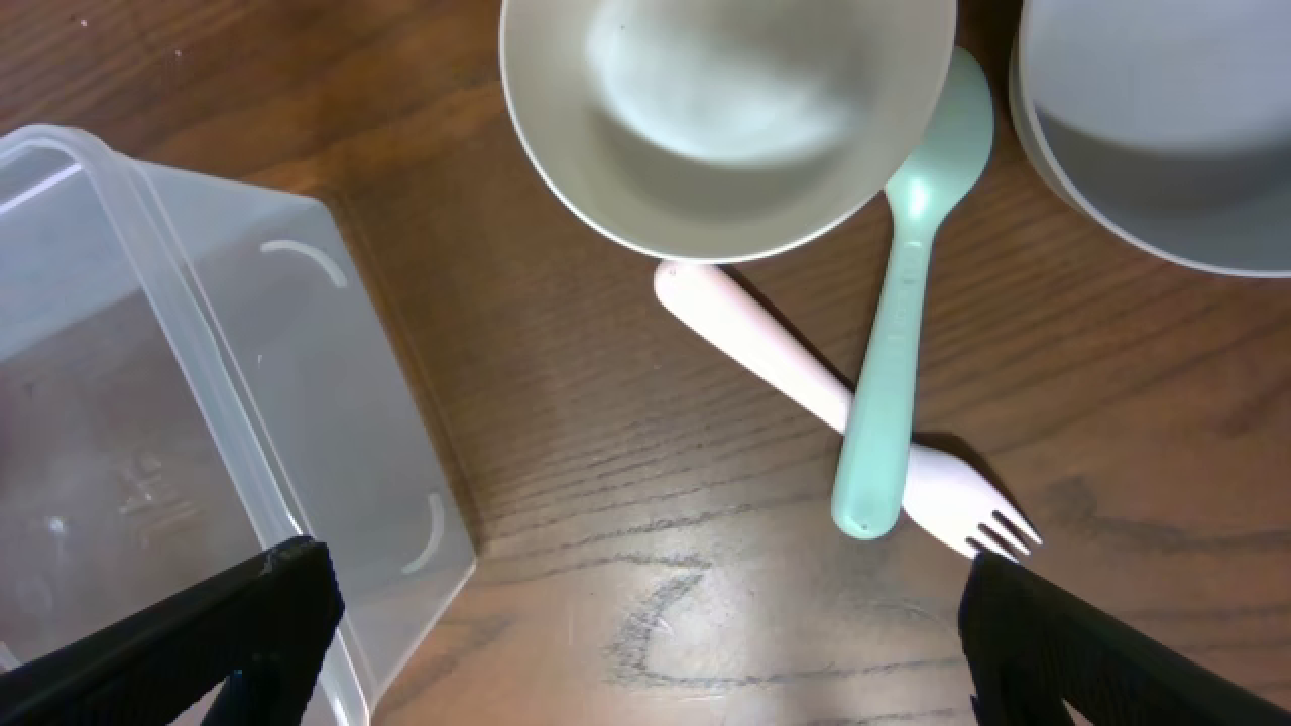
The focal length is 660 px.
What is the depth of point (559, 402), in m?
0.246
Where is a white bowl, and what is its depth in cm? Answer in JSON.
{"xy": [719, 117], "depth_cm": 21.8}
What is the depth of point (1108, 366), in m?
0.206
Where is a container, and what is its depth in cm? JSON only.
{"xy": [208, 359], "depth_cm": 15.2}
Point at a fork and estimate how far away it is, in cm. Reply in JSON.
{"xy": [957, 505], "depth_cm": 21.6}
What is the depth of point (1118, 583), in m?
0.215
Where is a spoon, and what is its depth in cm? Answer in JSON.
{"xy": [943, 168], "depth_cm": 20.1}
